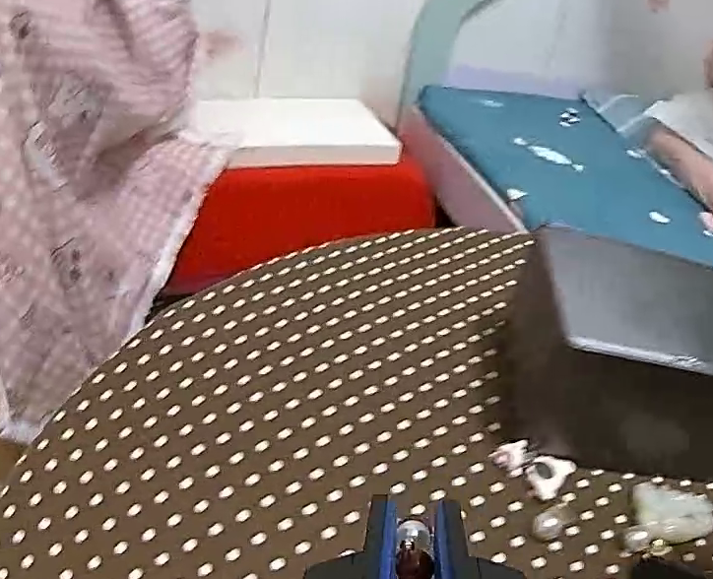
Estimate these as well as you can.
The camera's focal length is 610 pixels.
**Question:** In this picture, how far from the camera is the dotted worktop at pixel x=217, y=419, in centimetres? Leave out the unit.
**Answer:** 24.8

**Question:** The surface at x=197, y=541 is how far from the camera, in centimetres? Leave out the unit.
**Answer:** 20.1

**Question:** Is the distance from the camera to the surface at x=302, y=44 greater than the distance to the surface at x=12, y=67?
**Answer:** yes

